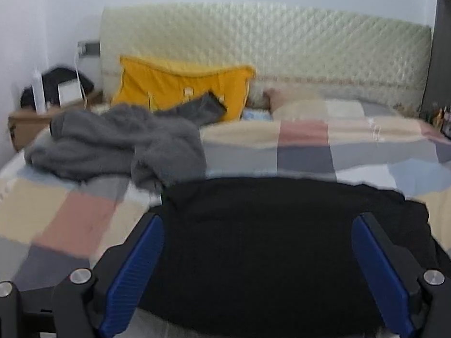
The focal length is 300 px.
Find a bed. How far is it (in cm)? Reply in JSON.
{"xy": [20, 235], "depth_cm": 49.8}
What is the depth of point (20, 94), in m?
1.222
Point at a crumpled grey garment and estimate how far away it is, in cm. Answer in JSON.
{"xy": [115, 144], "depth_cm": 82.4}
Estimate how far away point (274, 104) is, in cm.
132.3
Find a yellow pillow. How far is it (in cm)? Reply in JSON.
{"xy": [183, 86], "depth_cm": 127.6}
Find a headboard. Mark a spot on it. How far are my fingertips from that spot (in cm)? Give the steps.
Where the fingertips would meet: at (255, 215), depth ≈ 13.1 cm
Headboard: at (264, 46), depth ≈ 136.2 cm
Forward = object depth - fingertip depth = 136.2 - 13.1 = 123.1 cm
Right of the fingertips ≈ 3.7 cm
Down from the fingertips ≈ -46.7 cm
Distance = √(forward² + right² + down²) = √(123.1² + 3.7² + (-46.7)²) = 131.7 cm
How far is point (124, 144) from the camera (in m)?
0.825
